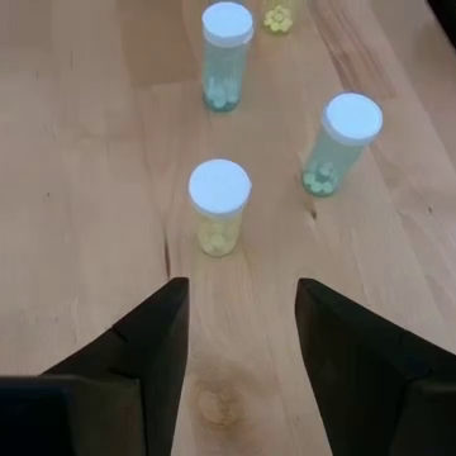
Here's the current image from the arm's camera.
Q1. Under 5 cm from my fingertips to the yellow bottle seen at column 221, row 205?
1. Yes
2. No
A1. 2. No

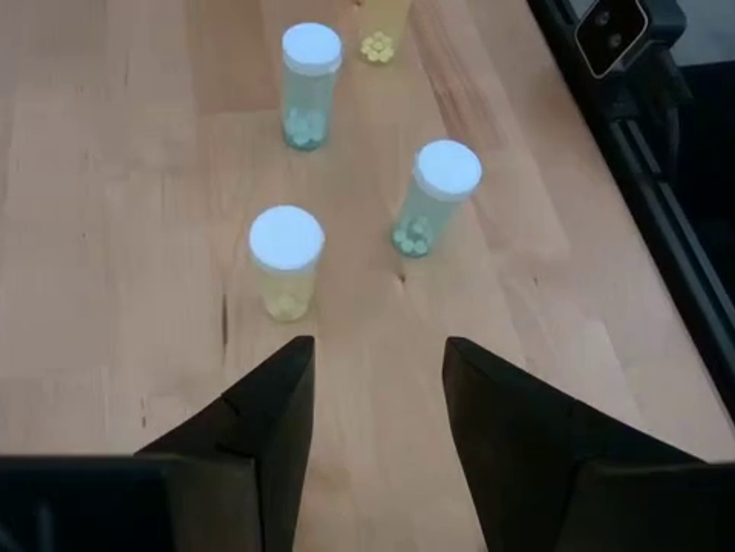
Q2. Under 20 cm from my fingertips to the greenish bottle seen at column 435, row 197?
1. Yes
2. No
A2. 1. Yes

